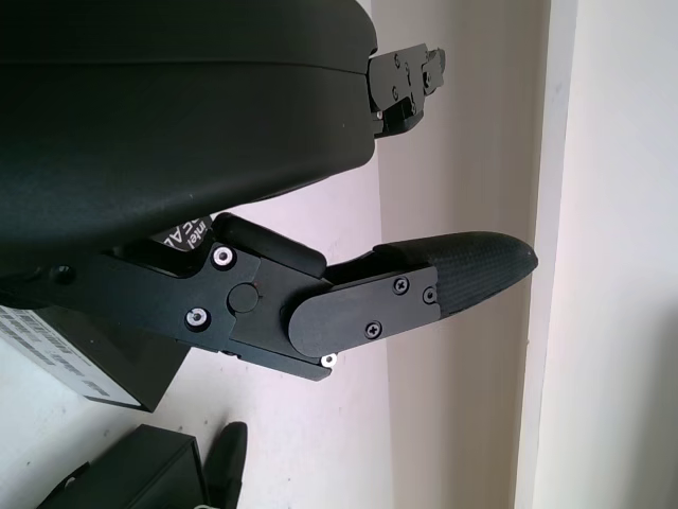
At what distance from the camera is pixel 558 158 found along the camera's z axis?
0.461m

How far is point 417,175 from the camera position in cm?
52.8

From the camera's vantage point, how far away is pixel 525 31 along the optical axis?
1.419ft

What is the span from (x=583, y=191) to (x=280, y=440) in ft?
1.463

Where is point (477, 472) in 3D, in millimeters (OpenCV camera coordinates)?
(223, 354, 659)

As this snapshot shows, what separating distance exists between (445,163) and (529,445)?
0.417m

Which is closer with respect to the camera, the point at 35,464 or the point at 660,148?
the point at 35,464

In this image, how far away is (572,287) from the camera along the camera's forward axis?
1.791 feet

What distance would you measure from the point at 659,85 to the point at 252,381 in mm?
514

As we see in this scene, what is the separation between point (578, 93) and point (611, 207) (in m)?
0.141

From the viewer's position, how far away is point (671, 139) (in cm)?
45.8

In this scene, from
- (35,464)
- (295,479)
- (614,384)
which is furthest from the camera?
(614,384)

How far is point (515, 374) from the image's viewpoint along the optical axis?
0.571 m

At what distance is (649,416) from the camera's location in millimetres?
574

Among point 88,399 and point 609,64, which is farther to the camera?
point 609,64

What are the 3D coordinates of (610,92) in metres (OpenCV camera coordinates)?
(0.305, -0.177, 0.460)

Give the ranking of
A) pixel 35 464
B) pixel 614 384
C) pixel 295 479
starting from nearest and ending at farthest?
pixel 35 464 → pixel 295 479 → pixel 614 384

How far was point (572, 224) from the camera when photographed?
1.700 feet

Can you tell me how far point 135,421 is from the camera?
0.213 metres

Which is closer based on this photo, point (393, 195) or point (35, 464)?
point (35, 464)

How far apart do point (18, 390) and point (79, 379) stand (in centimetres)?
2.1

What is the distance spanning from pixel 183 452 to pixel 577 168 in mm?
507

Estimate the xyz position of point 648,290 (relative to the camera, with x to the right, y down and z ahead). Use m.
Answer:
(0.391, 0.049, 0.518)
